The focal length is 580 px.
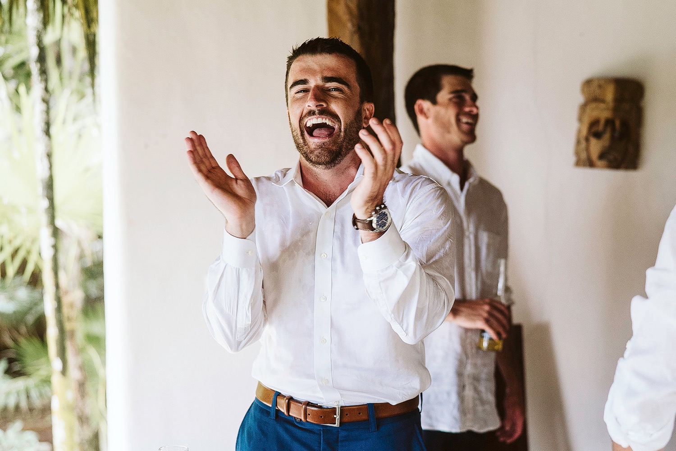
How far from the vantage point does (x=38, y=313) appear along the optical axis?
257cm

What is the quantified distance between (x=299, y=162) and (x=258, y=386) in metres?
0.67

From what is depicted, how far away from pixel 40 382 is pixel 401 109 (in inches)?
78.9

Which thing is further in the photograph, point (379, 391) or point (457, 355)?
point (457, 355)

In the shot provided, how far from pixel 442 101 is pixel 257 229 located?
3.85 feet

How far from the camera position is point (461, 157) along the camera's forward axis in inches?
97.7

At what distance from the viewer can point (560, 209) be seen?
2441 mm

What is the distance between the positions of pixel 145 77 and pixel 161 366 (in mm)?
1133

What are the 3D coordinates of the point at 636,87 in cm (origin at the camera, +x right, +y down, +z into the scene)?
(112, -52, 218)

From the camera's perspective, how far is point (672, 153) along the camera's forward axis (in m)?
2.08

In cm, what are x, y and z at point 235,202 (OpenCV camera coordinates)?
(-25, -6, 143)

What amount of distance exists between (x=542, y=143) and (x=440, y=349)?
0.98 metres

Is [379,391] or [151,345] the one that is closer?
[379,391]

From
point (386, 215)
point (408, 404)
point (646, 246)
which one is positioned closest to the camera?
point (386, 215)

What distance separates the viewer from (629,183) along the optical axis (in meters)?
2.23

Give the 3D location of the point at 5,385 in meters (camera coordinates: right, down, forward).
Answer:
(-1.44, 0.69, 2.52)

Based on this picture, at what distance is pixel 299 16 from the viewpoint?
238cm

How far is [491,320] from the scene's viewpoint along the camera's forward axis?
2178 millimetres

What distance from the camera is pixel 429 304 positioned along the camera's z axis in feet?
4.52

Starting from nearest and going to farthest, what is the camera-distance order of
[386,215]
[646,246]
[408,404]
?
[386,215], [408,404], [646,246]

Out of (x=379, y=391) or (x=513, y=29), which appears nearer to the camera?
(x=379, y=391)

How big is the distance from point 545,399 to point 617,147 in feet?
3.65

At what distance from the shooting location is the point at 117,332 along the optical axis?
7.46 ft
